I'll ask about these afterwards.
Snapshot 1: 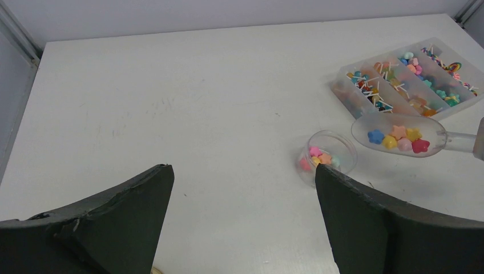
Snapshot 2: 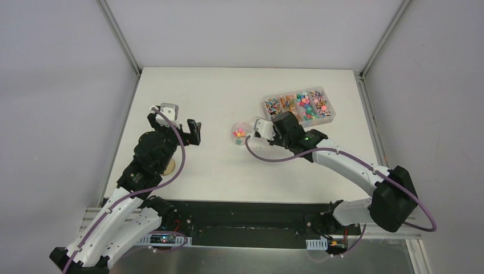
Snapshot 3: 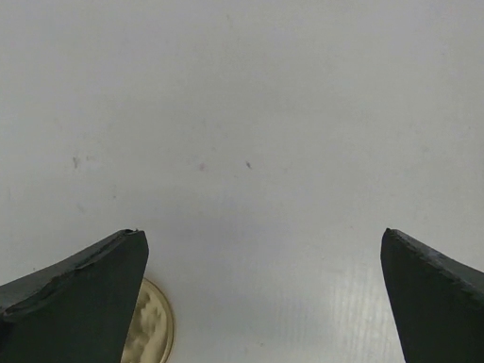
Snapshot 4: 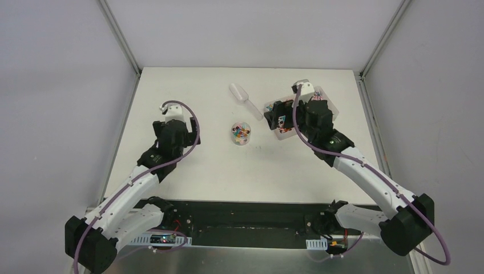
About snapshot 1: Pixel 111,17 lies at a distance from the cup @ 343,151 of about 23.3 inches.
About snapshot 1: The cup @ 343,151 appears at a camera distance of 18.2 inches.
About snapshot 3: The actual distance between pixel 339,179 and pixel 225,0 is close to 7.2 inches.
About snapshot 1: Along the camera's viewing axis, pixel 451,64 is 21.7 inches out.
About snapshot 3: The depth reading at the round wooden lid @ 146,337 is 11.5 inches.
